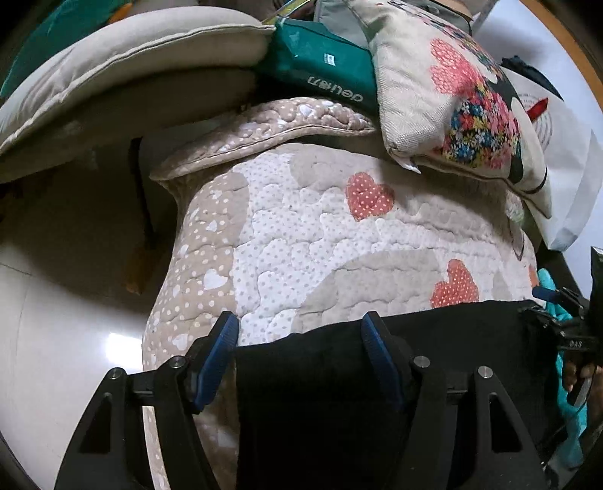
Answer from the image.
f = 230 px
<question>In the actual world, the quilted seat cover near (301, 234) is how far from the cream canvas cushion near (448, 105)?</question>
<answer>158 mm.</answer>
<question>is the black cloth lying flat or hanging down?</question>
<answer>it's hanging down from its top edge.</answer>
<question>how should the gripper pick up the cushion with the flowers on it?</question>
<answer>pinch a corner or edge gently</answer>
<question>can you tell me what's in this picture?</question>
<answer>a robot gripper holds a piece of black fabric in front of a quilted cover with hearts and dots, with cushions and a green package behind it.</answer>
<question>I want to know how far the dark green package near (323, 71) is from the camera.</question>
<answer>173 mm.</answer>
